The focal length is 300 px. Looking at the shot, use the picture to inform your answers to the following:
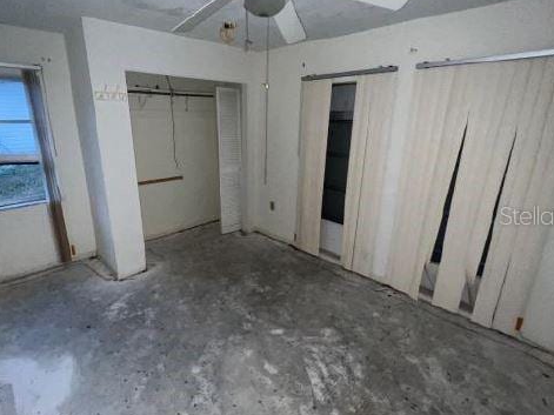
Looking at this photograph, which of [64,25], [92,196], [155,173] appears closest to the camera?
[64,25]

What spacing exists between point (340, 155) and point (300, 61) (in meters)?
1.15

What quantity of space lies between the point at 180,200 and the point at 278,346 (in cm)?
279

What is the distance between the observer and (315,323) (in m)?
2.54

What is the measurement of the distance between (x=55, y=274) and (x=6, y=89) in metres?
1.89

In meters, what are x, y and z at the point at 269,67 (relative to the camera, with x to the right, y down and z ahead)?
(-0.10, -1.73, 3.76)

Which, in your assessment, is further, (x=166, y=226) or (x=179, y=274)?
(x=166, y=226)

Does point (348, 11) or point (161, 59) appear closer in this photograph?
point (348, 11)

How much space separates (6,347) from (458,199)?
12.1ft

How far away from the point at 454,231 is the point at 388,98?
128 centimetres

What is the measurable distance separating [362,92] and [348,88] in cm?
29

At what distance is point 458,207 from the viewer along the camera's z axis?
2.53 m

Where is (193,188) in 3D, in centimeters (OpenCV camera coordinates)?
(-128, -28, 446)

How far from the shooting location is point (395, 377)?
2.03 metres

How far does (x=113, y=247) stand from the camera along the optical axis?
9.65 ft

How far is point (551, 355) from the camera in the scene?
230 cm

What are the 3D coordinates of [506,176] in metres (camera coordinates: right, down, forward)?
(1.66, -0.22, 2.31)

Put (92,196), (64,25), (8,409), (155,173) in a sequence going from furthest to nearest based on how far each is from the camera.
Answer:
(155,173)
(92,196)
(64,25)
(8,409)

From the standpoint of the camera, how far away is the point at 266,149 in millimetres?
4058

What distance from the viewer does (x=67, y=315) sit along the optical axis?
2.46 meters

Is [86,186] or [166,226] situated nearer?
[86,186]

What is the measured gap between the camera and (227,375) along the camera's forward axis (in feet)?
6.47

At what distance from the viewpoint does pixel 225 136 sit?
4.03 metres
